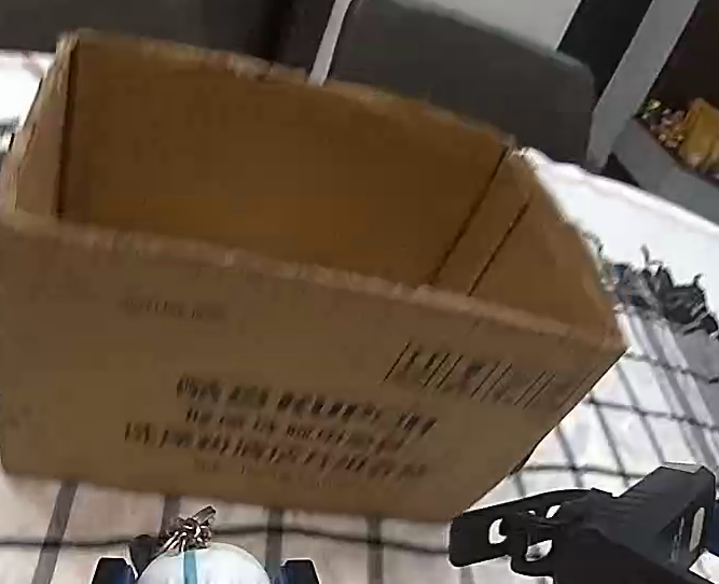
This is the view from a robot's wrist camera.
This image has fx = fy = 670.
Q: From the camera's point of view, which is nearer: the spot at pixel (614, 443) or the spot at pixel (365, 98)? Answer in a sentence.
A: Of the spot at pixel (614, 443) and the spot at pixel (365, 98), the lower depth value goes to the spot at pixel (365, 98).
Q: checking depth order, the spot at pixel (604, 133) or the spot at pixel (374, 4) nearer the camera? Answer in a sentence.
A: In the comparison between the spot at pixel (604, 133) and the spot at pixel (374, 4), the closer to the camera is the spot at pixel (374, 4).
Q: how far away is the spot at pixel (250, 393) from the camera in this shot
Answer in a sentence.
A: The distance between the lens and the spot at pixel (250, 393) is 23.4 cm.
Q: I'd like the distance from the camera to the spot at pixel (606, 128). Answer in a sentence.
A: Along the camera's viewing axis, the spot at pixel (606, 128) is 293.6 cm out.
Q: Next, the distance between the spot at pixel (614, 443) and the spot at pixel (604, 133). Reply in plain English.
A: Straight-line distance, the spot at pixel (614, 443) to the spot at pixel (604, 133): 283.2 cm.
Q: How far back from the lens is the spot at pixel (22, 15)? Answer in a sentence.
A: The distance from the camera to the spot at pixel (22, 15) comes out to 54.7 cm.
Q: Distance, the spot at pixel (365, 98) to the spot at pixel (374, 4)? Answer in a sentence.
A: Measured in 3D, the distance from the spot at pixel (365, 98) to the spot at pixel (374, 4) is 45.2 cm.
